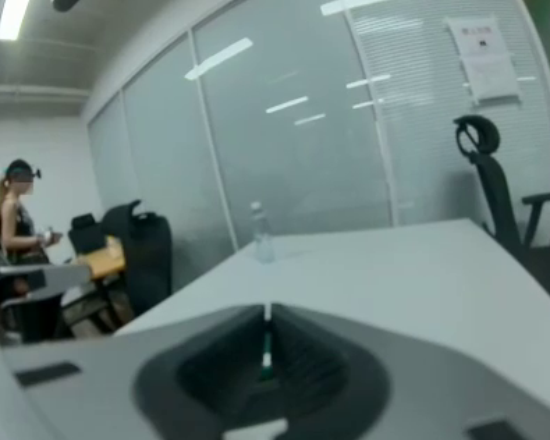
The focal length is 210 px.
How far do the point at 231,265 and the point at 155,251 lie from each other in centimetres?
32.8

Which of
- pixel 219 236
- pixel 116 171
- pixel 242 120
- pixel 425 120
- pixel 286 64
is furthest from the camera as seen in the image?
pixel 116 171

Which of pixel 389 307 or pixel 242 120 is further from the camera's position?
pixel 242 120

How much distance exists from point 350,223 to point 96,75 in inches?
135.30

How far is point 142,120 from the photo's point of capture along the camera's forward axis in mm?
1671

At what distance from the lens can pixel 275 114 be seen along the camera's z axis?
1186 millimetres

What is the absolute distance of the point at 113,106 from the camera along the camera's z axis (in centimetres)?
183.2

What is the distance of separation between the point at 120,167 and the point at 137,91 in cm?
88.1

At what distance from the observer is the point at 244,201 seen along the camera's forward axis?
1.44m

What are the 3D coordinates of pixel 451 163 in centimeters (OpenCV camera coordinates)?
(91.6, -27.5, 88.2)

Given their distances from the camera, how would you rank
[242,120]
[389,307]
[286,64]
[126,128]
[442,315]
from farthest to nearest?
[126,128] > [242,120] > [286,64] > [389,307] > [442,315]

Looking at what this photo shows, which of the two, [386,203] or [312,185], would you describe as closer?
[386,203]

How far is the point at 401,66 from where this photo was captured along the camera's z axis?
0.84m

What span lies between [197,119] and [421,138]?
1.47m

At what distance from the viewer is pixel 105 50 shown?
170.2cm

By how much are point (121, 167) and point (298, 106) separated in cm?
205.6

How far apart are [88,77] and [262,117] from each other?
3.00 metres

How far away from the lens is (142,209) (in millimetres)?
1982

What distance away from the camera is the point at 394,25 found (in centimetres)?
77.2

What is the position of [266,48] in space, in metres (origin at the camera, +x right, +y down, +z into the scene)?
(-0.045, -1.074, 1.076)

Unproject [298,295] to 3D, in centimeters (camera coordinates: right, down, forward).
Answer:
(6.4, 20.4, 54.9)

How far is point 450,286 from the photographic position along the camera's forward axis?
40.4cm

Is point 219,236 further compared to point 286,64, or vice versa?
point 219,236
